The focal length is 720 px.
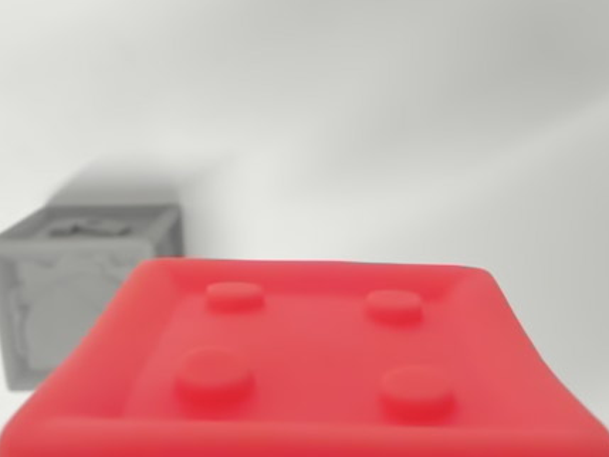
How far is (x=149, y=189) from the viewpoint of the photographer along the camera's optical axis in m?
0.28

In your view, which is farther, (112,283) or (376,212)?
(376,212)

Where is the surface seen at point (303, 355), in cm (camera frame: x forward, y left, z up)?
(7.9, 0.0, -1.4)

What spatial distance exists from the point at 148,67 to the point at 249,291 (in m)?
0.20

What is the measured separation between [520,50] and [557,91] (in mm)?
21

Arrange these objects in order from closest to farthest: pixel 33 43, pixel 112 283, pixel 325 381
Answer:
pixel 325 381 < pixel 112 283 < pixel 33 43

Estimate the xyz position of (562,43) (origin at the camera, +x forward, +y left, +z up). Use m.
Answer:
(0.267, -0.095, 0.068)

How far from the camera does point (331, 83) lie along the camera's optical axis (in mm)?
272

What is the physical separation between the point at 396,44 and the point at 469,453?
0.729ft

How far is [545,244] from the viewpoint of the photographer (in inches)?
11.25

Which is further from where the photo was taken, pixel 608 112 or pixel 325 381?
pixel 608 112

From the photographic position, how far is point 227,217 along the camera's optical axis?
0.29m

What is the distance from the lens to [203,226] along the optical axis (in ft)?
0.94

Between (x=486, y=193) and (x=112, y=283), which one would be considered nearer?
(x=112, y=283)

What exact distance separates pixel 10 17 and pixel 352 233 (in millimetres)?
149

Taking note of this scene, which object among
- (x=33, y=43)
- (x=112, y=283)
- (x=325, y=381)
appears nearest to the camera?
(x=325, y=381)

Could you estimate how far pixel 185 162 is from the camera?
28.1 centimetres

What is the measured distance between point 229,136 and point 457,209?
0.307ft

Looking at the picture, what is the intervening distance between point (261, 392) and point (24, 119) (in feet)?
0.78

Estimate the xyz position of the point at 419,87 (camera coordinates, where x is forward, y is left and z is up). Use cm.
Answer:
(27.2, -4.3, 5.3)

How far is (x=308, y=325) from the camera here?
87 millimetres

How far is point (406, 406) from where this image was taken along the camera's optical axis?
0.223 ft

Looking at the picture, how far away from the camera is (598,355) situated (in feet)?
0.97
